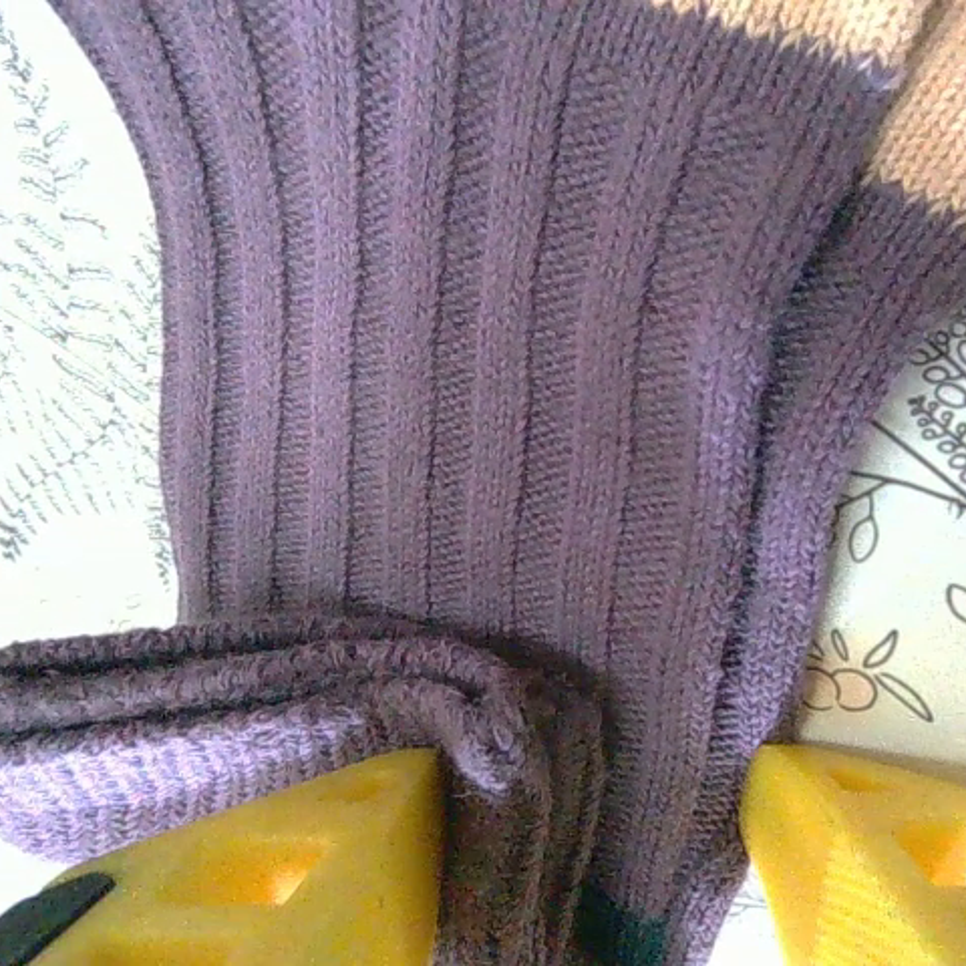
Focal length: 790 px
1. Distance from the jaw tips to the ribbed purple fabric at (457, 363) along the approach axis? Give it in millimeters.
The along-axis distance from the fingertips to the ribbed purple fabric at (457, 363) works out to 16 mm.
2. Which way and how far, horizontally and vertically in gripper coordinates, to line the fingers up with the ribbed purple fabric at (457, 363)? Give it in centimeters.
In the end effector's frame, pointing the fingers straight at the ribbed purple fabric at (457, 363) calls for a shift of 1.7 cm to the left and 4.6 cm up.
